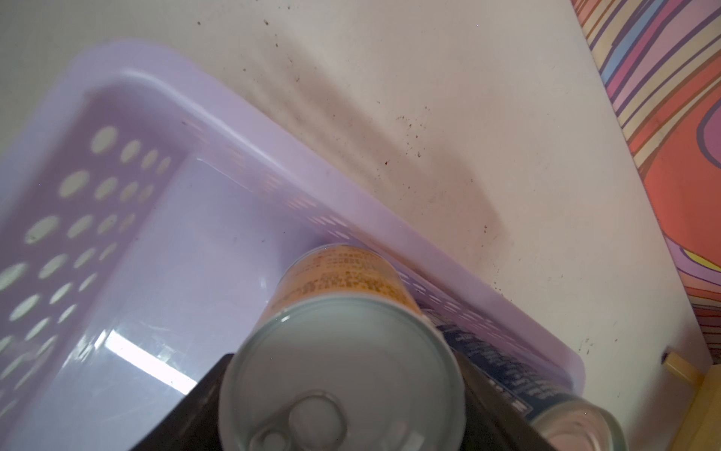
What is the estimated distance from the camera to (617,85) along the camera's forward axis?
0.289m

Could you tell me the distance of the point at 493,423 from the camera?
0.228 ft

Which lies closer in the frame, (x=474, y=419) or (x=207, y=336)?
(x=474, y=419)

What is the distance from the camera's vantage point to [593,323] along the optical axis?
0.284 m

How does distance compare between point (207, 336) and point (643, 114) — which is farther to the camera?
point (643, 114)

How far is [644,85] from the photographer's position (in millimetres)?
276

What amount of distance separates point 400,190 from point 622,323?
343mm

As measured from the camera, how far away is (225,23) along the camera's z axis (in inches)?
5.60

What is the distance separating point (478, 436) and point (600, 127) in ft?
1.109

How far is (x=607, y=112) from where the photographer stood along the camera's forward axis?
27.0 centimetres

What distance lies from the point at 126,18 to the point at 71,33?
25 mm

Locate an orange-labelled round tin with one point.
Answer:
(342,374)

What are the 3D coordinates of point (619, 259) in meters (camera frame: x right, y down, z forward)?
(0.318, 0.037, 0.295)

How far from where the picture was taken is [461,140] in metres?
0.206

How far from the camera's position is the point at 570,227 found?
26.0 cm

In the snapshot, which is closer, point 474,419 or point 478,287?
point 474,419

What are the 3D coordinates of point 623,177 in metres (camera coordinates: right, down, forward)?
(0.314, -0.050, 0.287)

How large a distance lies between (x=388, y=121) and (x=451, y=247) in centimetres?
10.7
